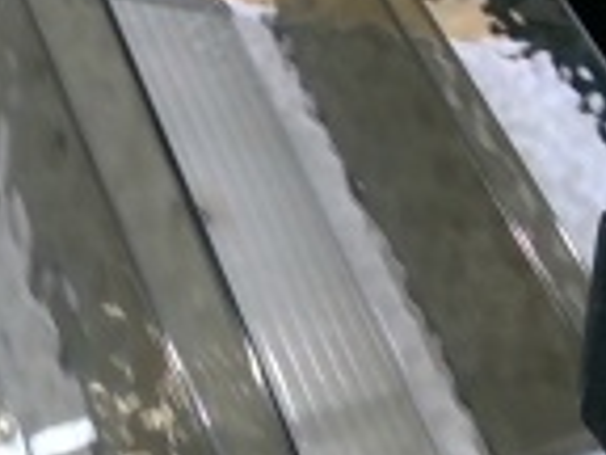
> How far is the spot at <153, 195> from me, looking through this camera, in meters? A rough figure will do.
0.24 m
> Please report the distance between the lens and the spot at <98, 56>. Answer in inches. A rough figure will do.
10 in
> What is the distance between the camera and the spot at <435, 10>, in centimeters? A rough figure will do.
54 cm
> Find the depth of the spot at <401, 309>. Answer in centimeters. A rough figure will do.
40 cm
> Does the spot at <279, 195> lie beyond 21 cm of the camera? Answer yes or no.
yes
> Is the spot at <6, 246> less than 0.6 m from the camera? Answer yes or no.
yes
